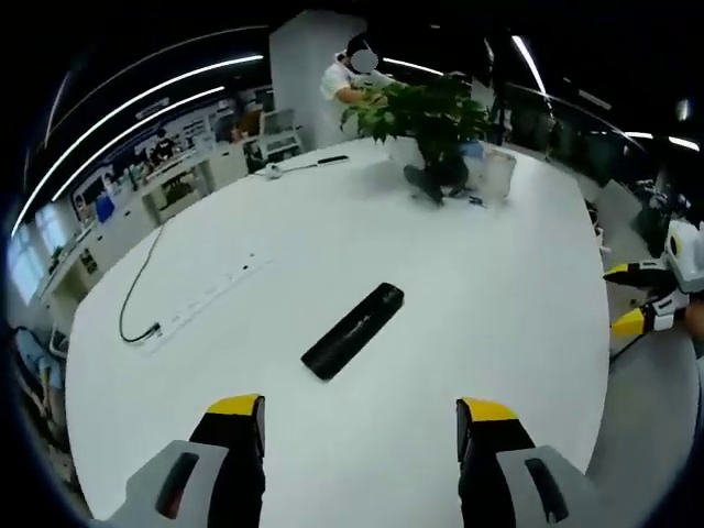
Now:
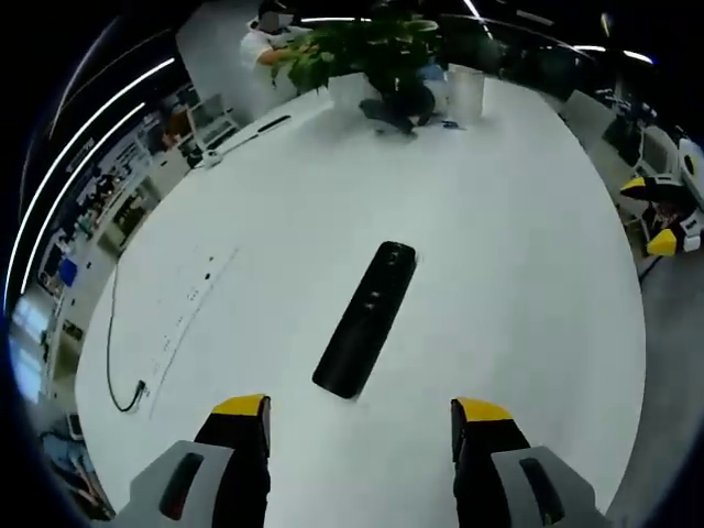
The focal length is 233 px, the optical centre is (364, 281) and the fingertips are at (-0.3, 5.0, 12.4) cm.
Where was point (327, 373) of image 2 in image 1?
[314, 358]
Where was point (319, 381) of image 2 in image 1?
[306, 360]
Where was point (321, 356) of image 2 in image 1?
[312, 346]
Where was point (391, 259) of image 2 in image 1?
[385, 295]
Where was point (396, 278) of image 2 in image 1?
[384, 310]
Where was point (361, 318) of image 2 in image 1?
[350, 328]
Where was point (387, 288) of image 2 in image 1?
[376, 315]
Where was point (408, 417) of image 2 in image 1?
[363, 406]
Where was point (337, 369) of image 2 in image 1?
[322, 356]
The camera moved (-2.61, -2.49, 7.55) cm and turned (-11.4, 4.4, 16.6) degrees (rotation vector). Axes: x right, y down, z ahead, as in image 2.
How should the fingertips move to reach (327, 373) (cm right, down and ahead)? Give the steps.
In image 1: (314, 358)
Lens distortion: small
Corrected for the turn = (314, 358) rotated by (11.4, -4.4, -16.6) degrees = (315, 324)
Disparity in y = 324 - 373 = -49 px
Pixels from centre = 324 - 281 = 43 px
Depth = (focal length · move down - pixels from centre · move ahead) / disparity = (233 · (-2.49) - 43 · 7.55) / (-49) = (-580.17 - 324.65) / (-49) = -904.82 / (-49) = 18.5 cm
Right of the camera ≈ -3.1 cm
Down from the camera ≈ 7.7 cm
From the fingertips = (right, down, depth) - fingertips = (-3.1, 7.7, 18.5) - (-0.3, 5.0, 12.4) = (-2.8, 2.7, 6.1) cm
Between the fingers? no
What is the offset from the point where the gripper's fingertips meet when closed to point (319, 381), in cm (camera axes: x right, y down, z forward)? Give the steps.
In image 1: (306, 360)
Lens distortion: small
Corrected for the turn = (306, 360) rotated by (11.4, -4.4, -16.6) degrees = (308, 328)
Disparity in y = 328 - 381 = -53 px
Pixels from centre = 328 - 281 = 47 px
Depth = (focal length · move down - pixels from centre · move ahead) / disparity = (233 · (-2.49) - 47 · 7.55) / (-53) = (-580.17 - 354.85) / (-53) = -935.02 / (-53) = 17.6 cm
Right of the camera ≈ -3.6 cm
Down from the camera ≈ 8.1 cm
From the fingertips = (right, down, depth) - fingertips = (-3.6, 8.1, 17.6) - (-0.3, 5.0, 12.4) = (-3.3, 3.1, 5.2) cm
Between the fingers? no
